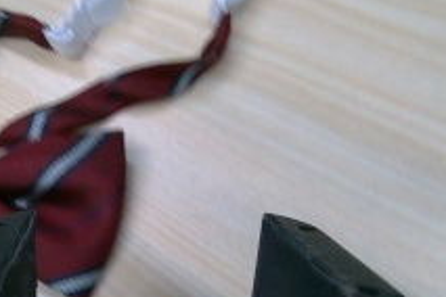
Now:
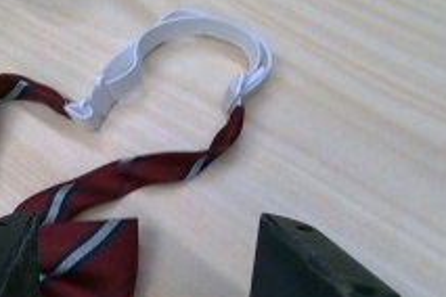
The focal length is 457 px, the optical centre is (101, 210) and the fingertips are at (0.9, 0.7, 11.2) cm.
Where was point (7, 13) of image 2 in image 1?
out of view
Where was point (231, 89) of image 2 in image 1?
[216, 0]
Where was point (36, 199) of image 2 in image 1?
[16, 126]
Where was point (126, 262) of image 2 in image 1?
[112, 173]
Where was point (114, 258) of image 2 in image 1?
[99, 170]
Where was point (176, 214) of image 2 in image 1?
[166, 129]
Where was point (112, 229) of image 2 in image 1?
[97, 142]
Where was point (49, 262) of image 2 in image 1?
[29, 179]
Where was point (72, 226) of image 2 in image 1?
[54, 142]
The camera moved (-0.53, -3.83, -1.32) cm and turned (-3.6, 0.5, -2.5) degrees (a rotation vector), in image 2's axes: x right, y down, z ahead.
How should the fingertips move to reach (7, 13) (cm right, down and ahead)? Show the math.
In image 1: out of view, so can't triangulate
Depth ≈ 21.7 cm
Right of the camera ≈ -4.5 cm
Down from the camera ≈ -9.5 cm
From the fingertips = (right, down, depth) - fingertips = (-4.5, -9.5, 21.7) - (0.9, 0.7, 11.2) = (-5.4, -10.2, 10.5) cm
Between the fingers? no
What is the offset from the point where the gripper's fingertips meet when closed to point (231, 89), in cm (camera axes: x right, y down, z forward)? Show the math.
In image 1: (216, 0)
Lens distortion: small
With the camera's turn undone = (216, 0) rotated by (3.6, -0.5, 2.5) degrees = (225, -30)
Shift in y = -30 - 89 = -119 px
Pixels from centre = -30 - 210 = -240 px
Depth = (focal length × move down - pixels from centre × move ahead) / shift = (457 × (-3.83) - (-240) × (-1.32)) / (-119) = (-1750.31 - 316.8) / (-119) = -2067.11 / (-119) = 17.4 cm
Right of the camera = (x - centre x) × depth / focal length = (231 - 101) × 17.4 / 457 = 4.9 cm
Down from the camera = (y - centre y) × depth / focal length = (89 - 210) × 17.4 / 457 = -4.6 cm
From the fingertips = (right, down, depth) - fingertips = (4.9, -4.6, 17.4) - (0.9, 0.7, 11.2) = (4.0, -5.3, 6.2) cm
Between the fingers? no
